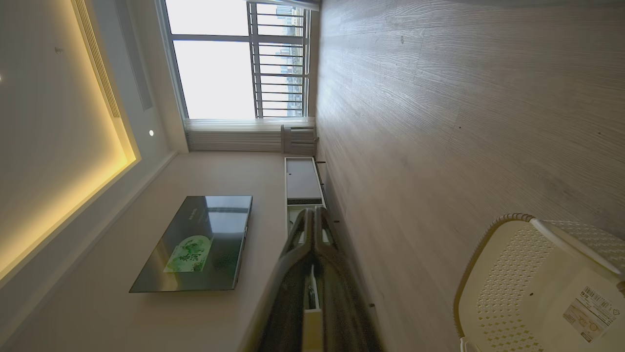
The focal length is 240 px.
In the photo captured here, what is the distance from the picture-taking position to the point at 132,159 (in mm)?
3153

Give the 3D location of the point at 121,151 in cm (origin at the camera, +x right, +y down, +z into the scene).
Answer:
(-247.5, -30.8, 307.9)

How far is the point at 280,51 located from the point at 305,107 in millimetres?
936

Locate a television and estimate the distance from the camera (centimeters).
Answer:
(195, 244), 205.0 centimeters

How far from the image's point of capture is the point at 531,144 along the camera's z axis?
0.467 metres

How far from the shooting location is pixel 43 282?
1794 mm

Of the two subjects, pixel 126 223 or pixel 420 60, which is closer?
pixel 420 60

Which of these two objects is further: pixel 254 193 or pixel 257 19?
pixel 257 19

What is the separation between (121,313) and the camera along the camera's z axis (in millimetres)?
1628

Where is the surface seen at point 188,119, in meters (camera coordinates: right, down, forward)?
(-2.156, -0.979, 4.203)

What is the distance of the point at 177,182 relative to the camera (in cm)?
318.2

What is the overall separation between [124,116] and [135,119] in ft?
1.050

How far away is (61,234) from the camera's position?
81.26 inches

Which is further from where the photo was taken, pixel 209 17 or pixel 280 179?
pixel 209 17

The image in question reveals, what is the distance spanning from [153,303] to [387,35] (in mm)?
2240

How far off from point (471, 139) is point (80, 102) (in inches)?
141.66

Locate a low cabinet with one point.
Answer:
(300, 181)

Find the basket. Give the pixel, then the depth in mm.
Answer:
(537,283), 414 mm

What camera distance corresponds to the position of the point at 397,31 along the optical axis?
3.327 feet

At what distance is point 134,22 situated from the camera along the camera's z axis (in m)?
3.269
